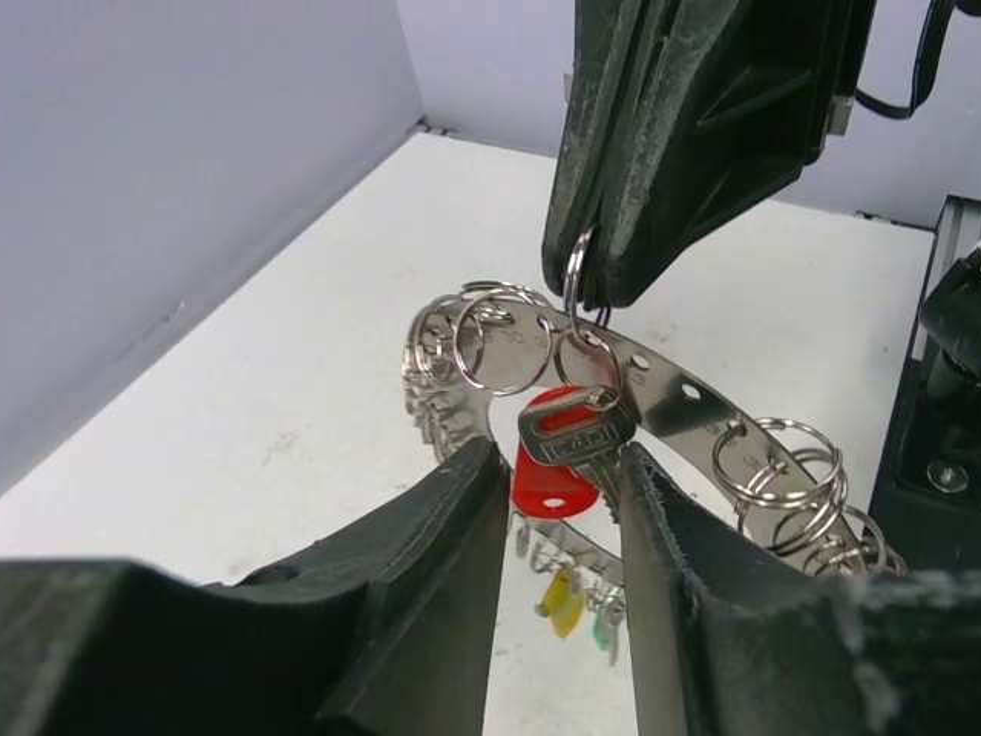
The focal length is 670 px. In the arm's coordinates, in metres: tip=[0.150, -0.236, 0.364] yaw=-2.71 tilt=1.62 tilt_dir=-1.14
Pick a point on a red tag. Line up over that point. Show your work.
Red tag: at (549, 479)
Spot straight below the gripper: (557, 451)
Error right in the image ≈ -0.002 m
Error up in the image ≈ -0.009 m
Image right, in the arm's axes = (cos(yaw), sin(yaw)) = (cos(-2.71), sin(-2.71)) = (-0.908, -0.418)
Image up, in the arm's axes = (-sin(yaw), cos(yaw)) = (0.418, -0.908)
Move = error right × image right + error up × image up = -0.002 × (-0.908, -0.418) + (-0.009) × (0.418, -0.908) = (-0.002, 0.009) m
Target = tip + move = (0.150, -0.236) + (-0.002, 0.009) = (0.148, -0.227) m
Distance to move = √((-0.002)² + 0.009²) = 0.009 m
Lined up before the move (within 0.02 m)? 0.009 < 0.02, so yes
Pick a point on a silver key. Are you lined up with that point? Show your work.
Silver key: at (578, 437)
Spot straight below the gripper: (557, 451)
Error right in the image ≈ 0.006 m
Error up in the image ≈ -0.005 m (measured in the arm's xy plane; from this camera angle, the point appears above the landing spot)
Image right, in the arm's axes = (cos(yaw), sin(yaw)) = (cos(-2.71), sin(-2.71)) = (-0.908, -0.418)
Image up, in the arm's axes = (-sin(yaw), cos(yaw)) = (0.418, -0.908)
Move = error right × image right + error up × image up = 0.006 × (-0.908, -0.418) + (-0.005) × (0.418, -0.908) = (-0.008, 0.002) m
Target = tip + move = (0.150, -0.236) + (-0.008, 0.002) = (0.142, -0.234) m
Distance to move = √((-0.008)² + 0.002²) = 0.008 m
Lined up (within 0.02 m)? 0.008 < 0.02, so yes
